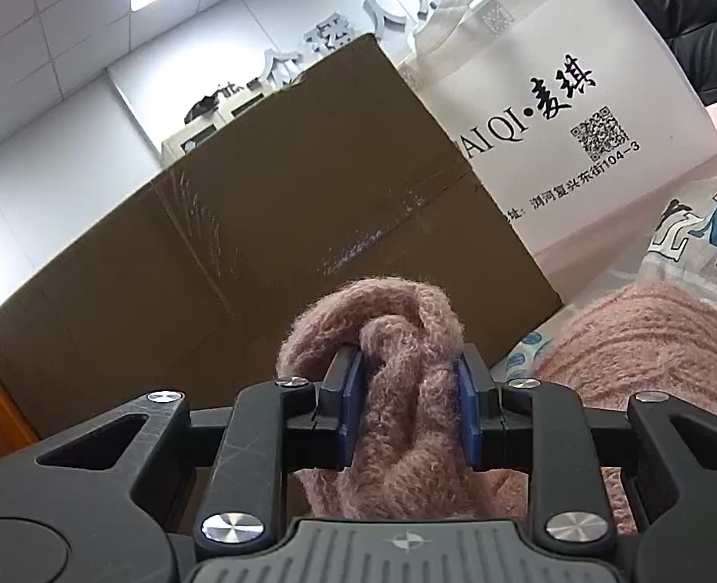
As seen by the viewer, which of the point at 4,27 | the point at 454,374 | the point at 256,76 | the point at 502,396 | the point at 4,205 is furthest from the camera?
the point at 256,76

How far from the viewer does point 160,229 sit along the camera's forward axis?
408mm

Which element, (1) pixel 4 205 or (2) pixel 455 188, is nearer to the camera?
(2) pixel 455 188

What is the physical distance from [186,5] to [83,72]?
87.1 centimetres

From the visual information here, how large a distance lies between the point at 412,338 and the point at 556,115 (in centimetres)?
42.9

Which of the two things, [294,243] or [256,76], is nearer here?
[294,243]

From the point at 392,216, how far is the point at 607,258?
0.632ft

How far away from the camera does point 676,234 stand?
324mm

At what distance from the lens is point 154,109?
375.6 cm

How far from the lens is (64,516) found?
59 millimetres

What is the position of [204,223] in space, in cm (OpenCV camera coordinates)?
(-11.1, -4.7, 41.2)

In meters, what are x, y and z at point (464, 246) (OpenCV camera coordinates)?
(0.080, -0.034, 0.441)

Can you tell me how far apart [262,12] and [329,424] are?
4475 mm

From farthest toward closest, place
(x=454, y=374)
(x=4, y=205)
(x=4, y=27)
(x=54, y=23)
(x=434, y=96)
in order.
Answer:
(x=4, y=205)
(x=54, y=23)
(x=4, y=27)
(x=434, y=96)
(x=454, y=374)

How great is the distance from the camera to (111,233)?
0.403m

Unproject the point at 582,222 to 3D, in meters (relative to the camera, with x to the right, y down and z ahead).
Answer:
(0.219, -0.065, 0.542)

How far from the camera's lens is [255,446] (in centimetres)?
7.9

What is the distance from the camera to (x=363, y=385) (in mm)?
123

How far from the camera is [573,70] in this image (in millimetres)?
457

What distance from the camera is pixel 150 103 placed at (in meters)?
3.750

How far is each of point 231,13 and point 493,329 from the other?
13.694 ft

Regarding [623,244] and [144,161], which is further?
[144,161]

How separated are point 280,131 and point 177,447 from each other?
1.191ft
